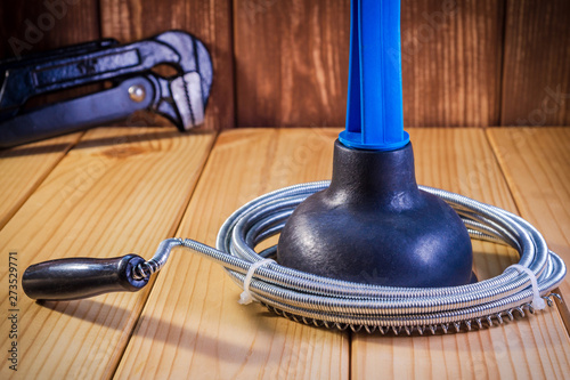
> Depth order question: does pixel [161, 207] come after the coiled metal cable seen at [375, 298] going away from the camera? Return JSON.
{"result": true}
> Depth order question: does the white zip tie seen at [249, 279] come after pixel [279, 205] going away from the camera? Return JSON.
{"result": false}
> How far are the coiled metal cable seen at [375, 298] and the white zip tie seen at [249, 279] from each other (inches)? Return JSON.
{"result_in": 3.1}
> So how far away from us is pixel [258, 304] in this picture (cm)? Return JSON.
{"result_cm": 66.6}
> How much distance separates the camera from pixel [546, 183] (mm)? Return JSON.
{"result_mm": 850}
